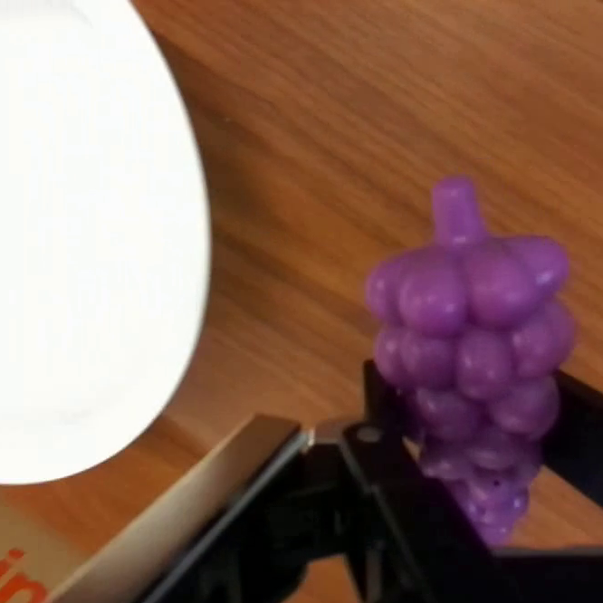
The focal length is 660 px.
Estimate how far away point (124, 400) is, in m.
0.254
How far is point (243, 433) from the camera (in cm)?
12.4
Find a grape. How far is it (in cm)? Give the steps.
Pixel: (483, 347)
Edge pixels: (485, 330), (485, 400)
Apparent span = 400 - 330 = 70 px
Actual span ≈ 1.6 cm
Distance = focal length * actual span / apparent span = 660 * 1.6 / 70 = 15.1 cm
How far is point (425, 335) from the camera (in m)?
0.150
